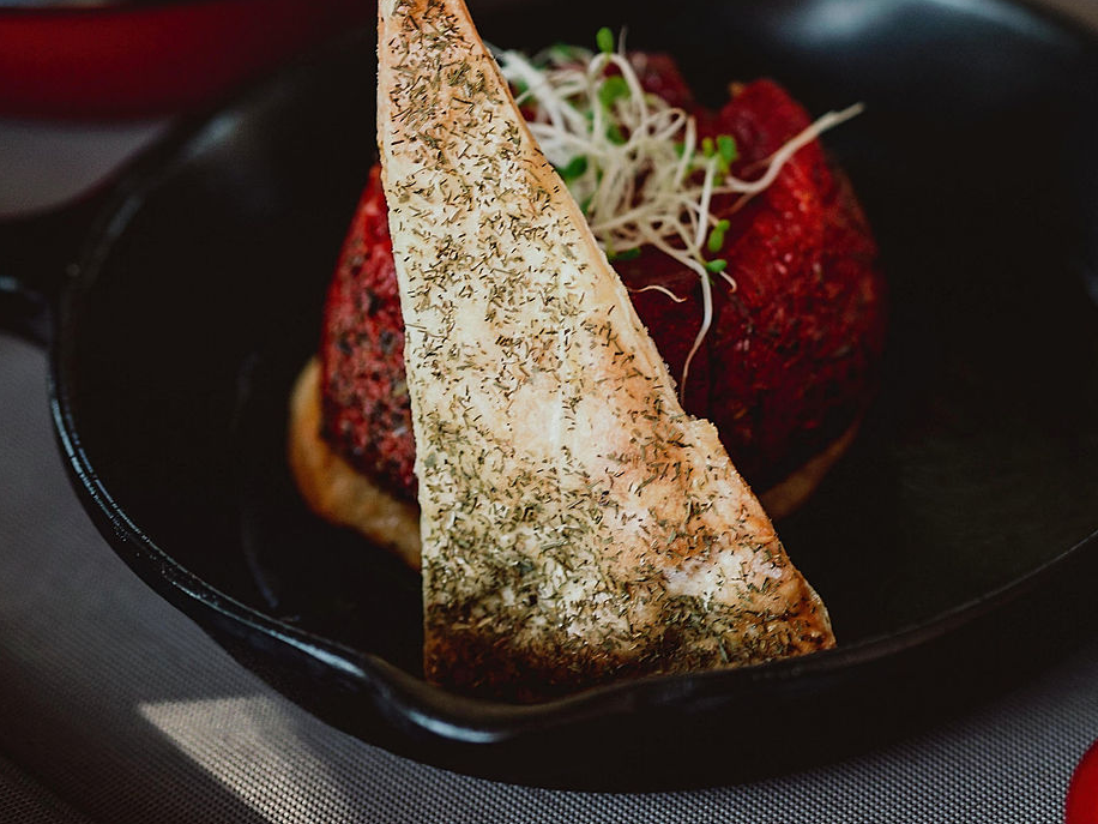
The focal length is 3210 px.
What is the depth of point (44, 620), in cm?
45.1
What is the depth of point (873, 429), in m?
0.457
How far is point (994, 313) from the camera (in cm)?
47.6
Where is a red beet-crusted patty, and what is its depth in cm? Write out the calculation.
Location: (758, 306)
Endpoints: (320, 365), (880, 271)
Size in the image = sqrt((880 - 320)^2 + (365 - 271)^2) = 568 px
Physical size: about 7.8 cm
Distance = focal length * physical size / size in the image = 3210 * 7.8 / 568 = 44.1 cm
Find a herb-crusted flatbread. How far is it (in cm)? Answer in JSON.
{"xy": [544, 404], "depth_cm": 39.4}
